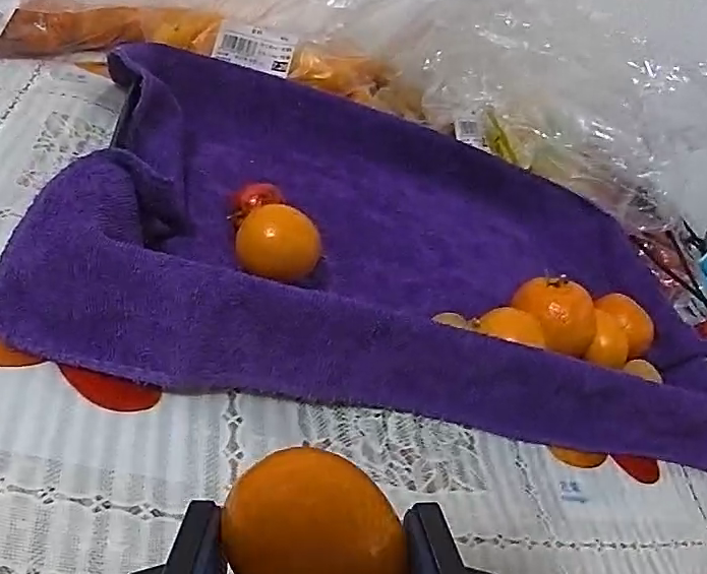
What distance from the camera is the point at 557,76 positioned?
0.394 metres

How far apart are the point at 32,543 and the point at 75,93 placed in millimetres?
266

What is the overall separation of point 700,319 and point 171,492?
1.477 ft

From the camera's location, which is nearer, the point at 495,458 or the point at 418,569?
the point at 418,569

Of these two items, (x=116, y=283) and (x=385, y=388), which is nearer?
(x=116, y=283)

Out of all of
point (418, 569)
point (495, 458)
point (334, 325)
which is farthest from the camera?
point (495, 458)

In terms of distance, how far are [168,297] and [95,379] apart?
37 millimetres

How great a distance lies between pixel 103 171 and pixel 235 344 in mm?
80

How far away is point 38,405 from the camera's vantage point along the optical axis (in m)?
0.168

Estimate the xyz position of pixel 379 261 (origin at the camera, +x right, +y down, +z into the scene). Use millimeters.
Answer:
(13, -12, 305)

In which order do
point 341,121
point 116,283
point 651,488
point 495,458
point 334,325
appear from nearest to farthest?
point 116,283 < point 334,325 < point 495,458 < point 651,488 < point 341,121

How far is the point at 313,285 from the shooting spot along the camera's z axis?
0.873 ft

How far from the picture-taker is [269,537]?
10.0 cm

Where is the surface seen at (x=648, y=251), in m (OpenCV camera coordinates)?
(0.228, -0.032, 0.447)

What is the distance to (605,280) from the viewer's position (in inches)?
15.94

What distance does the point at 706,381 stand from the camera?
313mm

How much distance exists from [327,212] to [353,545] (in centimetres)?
23.5

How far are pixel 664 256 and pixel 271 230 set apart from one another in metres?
0.367

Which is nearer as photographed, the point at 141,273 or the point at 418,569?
the point at 418,569

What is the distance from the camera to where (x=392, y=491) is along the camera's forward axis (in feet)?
0.669

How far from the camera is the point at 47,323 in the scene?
180 mm

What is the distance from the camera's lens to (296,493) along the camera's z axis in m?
0.103

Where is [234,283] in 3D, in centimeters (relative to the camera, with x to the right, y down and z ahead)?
(-3.7, -0.1, 19.1)
